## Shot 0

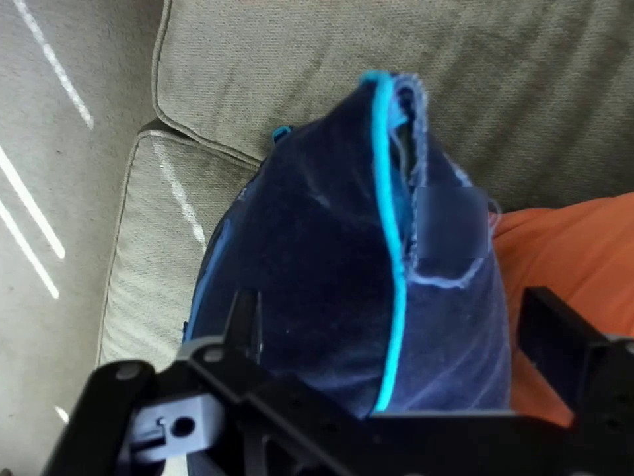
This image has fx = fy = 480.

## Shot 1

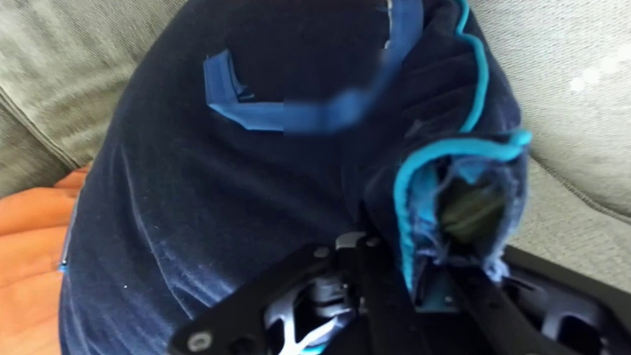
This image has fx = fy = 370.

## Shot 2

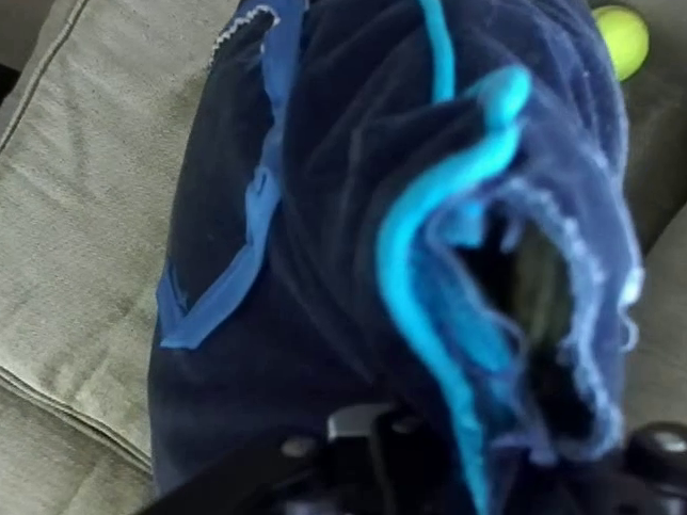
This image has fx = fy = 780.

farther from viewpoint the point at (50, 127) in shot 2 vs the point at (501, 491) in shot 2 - The point at (50, 127) in shot 2
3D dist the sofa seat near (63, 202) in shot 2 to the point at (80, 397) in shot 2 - 18.3 centimeters
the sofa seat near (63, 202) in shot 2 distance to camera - 70.3 centimeters
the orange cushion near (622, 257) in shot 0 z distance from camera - 27.6 centimeters
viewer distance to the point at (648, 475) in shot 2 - 11.8 centimeters
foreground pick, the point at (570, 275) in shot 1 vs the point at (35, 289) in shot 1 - The point at (570, 275) in shot 1
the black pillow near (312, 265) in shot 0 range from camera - 15.8 centimeters
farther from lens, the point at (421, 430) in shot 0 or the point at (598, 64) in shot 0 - The point at (598, 64) in shot 0
